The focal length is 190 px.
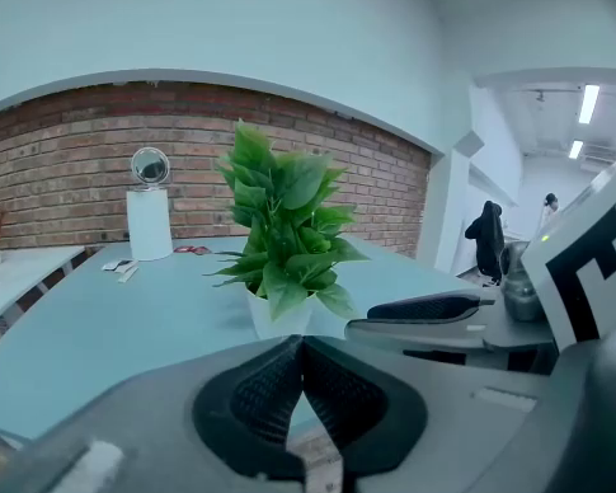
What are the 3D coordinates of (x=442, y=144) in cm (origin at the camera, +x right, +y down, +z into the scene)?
(104.7, -78.5, 121.7)

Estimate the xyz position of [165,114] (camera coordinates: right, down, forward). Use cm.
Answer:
(-55.5, -52.3, 55.5)

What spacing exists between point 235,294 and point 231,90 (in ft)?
2.696

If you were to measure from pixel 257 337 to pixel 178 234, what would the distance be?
0.670 m

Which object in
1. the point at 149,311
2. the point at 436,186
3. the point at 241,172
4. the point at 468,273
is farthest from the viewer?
the point at 468,273

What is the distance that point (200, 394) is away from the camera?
5.0cm

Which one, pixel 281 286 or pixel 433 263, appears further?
pixel 433 263

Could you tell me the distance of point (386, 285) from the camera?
483 mm

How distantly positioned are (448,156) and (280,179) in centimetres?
165.6

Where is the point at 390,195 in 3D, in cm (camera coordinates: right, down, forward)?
(56.5, -35.0, 123.7)

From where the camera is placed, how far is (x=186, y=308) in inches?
12.22

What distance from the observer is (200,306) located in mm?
323

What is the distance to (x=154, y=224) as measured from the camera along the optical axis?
0.476 meters

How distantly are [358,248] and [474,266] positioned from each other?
3138mm

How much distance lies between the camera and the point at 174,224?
0.695m

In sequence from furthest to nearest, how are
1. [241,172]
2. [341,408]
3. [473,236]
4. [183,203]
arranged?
[473,236]
[183,203]
[241,172]
[341,408]

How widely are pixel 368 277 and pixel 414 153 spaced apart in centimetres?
124.3

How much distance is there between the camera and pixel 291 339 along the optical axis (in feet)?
0.318

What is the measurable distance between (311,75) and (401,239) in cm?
124.7

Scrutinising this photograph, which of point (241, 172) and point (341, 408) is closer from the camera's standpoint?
point (341, 408)

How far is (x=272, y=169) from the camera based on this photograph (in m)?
0.209

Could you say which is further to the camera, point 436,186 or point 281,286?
point 436,186

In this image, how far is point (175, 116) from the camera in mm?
576
